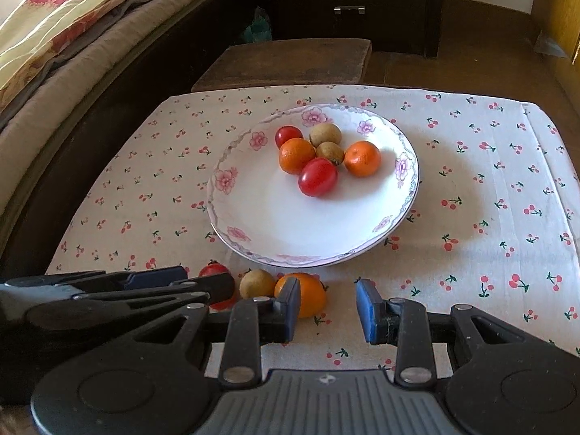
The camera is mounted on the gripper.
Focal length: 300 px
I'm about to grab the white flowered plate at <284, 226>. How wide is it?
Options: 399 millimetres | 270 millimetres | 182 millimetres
182 millimetres
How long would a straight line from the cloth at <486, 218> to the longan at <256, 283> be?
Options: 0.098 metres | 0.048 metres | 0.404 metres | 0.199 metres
0.199 metres
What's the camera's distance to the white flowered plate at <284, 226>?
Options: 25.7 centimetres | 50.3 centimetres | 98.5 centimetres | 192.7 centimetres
25.7 centimetres
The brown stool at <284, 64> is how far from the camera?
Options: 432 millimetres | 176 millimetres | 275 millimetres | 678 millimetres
432 millimetres
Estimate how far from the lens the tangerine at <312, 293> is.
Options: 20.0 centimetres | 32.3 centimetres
20.0 centimetres
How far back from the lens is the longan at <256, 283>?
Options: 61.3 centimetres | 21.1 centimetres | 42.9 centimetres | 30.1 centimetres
21.1 centimetres
